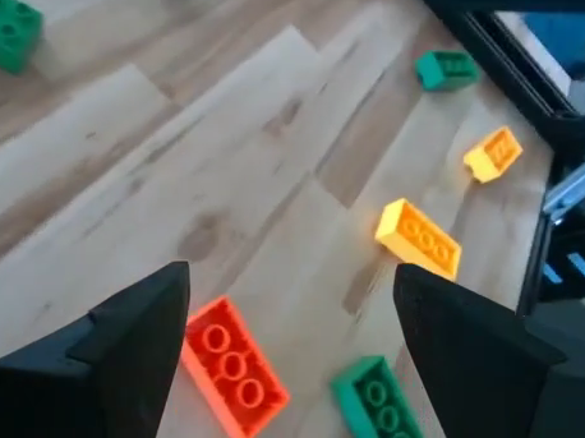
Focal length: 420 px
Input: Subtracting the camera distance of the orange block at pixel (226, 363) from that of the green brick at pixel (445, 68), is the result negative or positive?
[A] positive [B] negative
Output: [A]
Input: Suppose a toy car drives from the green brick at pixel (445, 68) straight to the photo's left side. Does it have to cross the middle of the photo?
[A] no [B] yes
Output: [B]
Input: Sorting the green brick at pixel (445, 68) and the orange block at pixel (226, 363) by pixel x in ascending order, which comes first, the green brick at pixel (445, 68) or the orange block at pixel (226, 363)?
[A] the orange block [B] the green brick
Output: [A]
